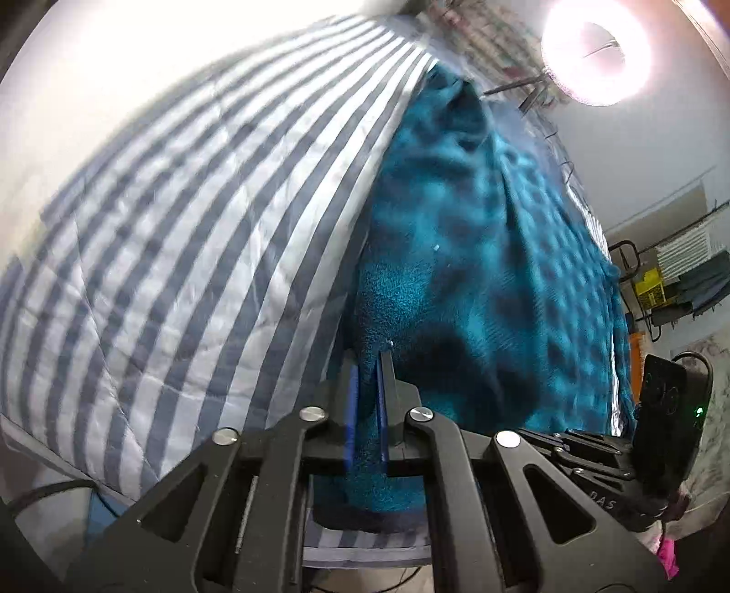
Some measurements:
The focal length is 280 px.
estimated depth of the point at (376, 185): 19.8 centimetres.
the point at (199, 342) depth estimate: 11.5 centimetres.
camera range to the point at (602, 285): 39.9 centimetres.
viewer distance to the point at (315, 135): 19.2 centimetres.
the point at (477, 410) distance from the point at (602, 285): 46.9 centimetres.
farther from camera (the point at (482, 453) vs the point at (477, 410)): The point at (477, 410).
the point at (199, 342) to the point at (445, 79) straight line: 37.7 centimetres.
